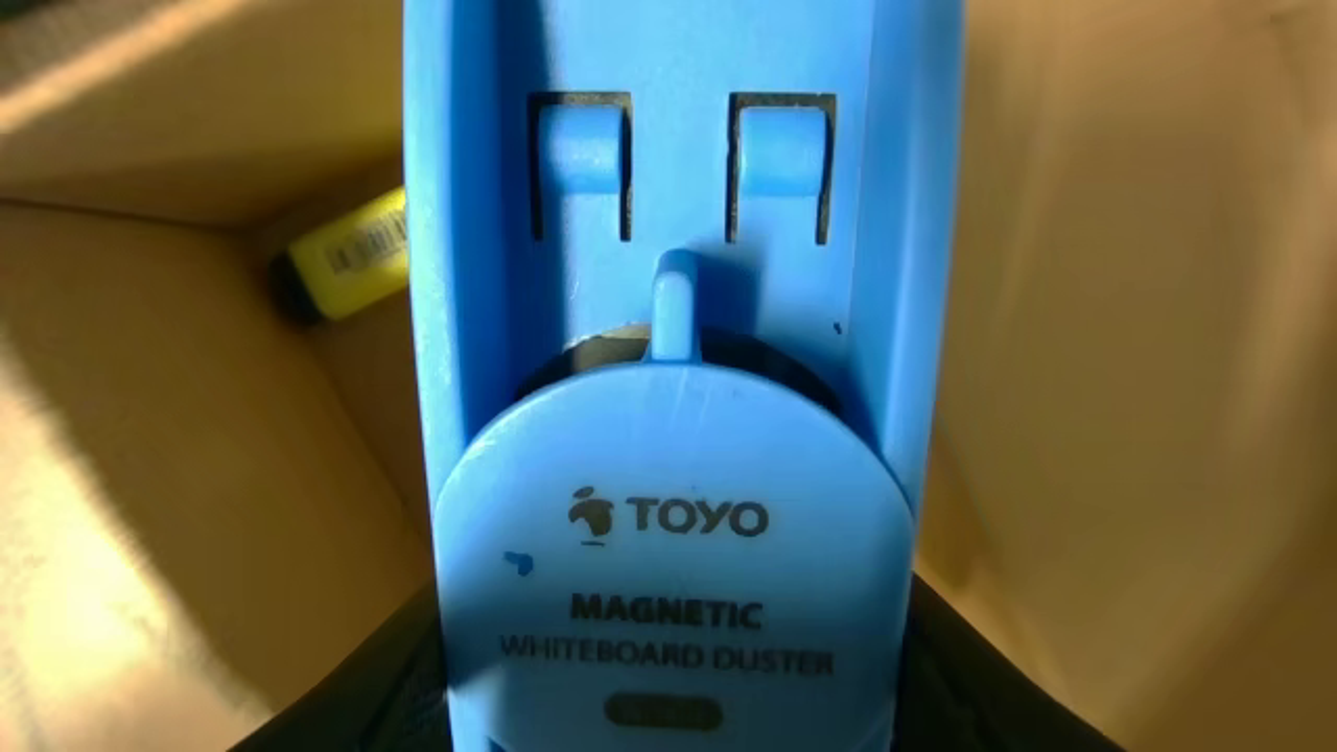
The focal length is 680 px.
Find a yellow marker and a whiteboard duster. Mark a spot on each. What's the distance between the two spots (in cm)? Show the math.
Yellow marker: pixel (343, 255), depth ≈ 18.7 cm
Whiteboard duster: pixel (679, 418), depth ≈ 6.4 cm
Offset across the image ≈ 9.7 cm
Depth offset = 18.7 − 6.4 = 12.3 cm
Distance = √(offset across the image² + depth offset²) = √(9.7² + 12.3²) = 15.7 cm
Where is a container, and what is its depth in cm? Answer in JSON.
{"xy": [1131, 314], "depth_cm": 21.4}
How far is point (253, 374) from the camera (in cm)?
17.2
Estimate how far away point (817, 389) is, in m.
0.075
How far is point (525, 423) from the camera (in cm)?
6.5
